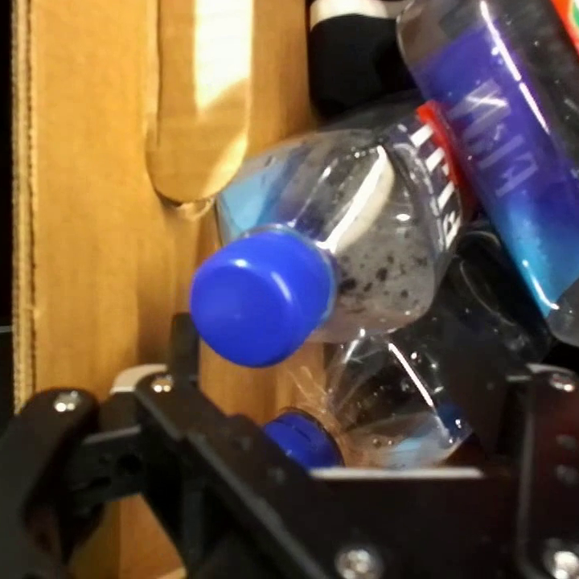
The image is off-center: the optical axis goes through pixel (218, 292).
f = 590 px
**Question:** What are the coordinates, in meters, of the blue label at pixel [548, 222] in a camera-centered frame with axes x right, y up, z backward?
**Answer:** (0.106, 0.022, -0.189)

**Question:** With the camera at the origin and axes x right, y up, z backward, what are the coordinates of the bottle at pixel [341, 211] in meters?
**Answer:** (0.034, 0.022, -0.165)

